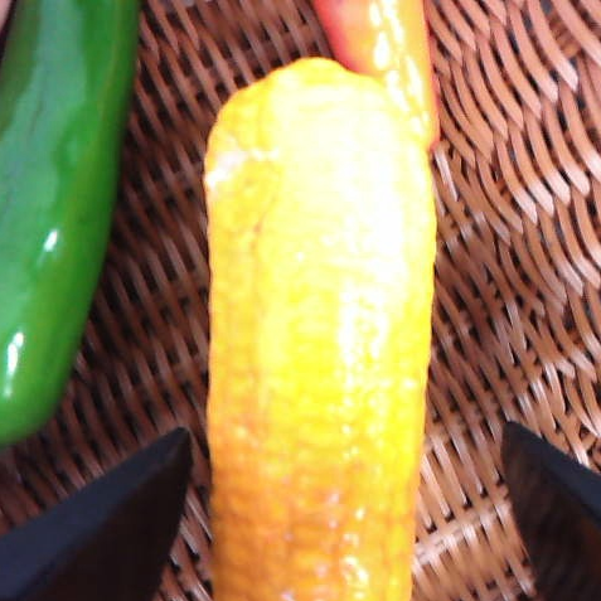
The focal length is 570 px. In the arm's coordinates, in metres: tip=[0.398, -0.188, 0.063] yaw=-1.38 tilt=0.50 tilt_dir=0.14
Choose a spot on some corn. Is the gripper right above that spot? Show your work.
Corn: at (320, 342)
Where the gripper would land: (353, 440)
Offset right in the picture ≈ -0.006 m
Offset up in the picture ≈ 0.020 m
Picture right, in the arm's axes = (cos(yaw), sin(yaw)) = (cos(-1.38), sin(-1.38)) = (0.190, -0.982)
Picture up, in the arm's axes = (-sin(yaw), cos(yaw)) = (0.982, 0.190)
Move = offset right × picture right + offset up × picture up = -0.006 × (0.190, -0.982) + 0.020 × (0.982, 0.190) = (0.019, 0.010) m
Target = tip + move = (0.398, -0.188) + (0.019, 0.010) = (0.417, -0.178) m
Length of the move = √(0.019² + 0.010²) = 0.021 m
Lined up (within 0.02 m)? 0.021 ≥ 0.02, so no
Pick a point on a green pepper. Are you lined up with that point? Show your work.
Green pepper: at (23, 252)
Where the gripper would land: (353, 440)
Offset right in the picture ≈ -0.067 m
Offset up in the picture ≈ 0.039 m
Picture right, in the arm's axes = (cos(yaw), sin(yaw)) = (cos(-1.38), sin(-1.38)) = (0.190, -0.982)
Picture up, in the arm's axes = (-sin(yaw), cos(yaw)) = (0.982, 0.190)
Move = offset right × picture right + offset up × picture up = -0.067 × (0.190, -0.982) + 0.039 × (0.982, 0.190) = (0.026, 0.073) m
Target = tip + move = (0.398, -0.188) + (0.026, 0.073) = (0.424, -0.115) m
Length of the move = √(0.026² + 0.073²) = 0.077 m
Lined up (within 0.02 m)? 0.077 ≥ 0.02, so no
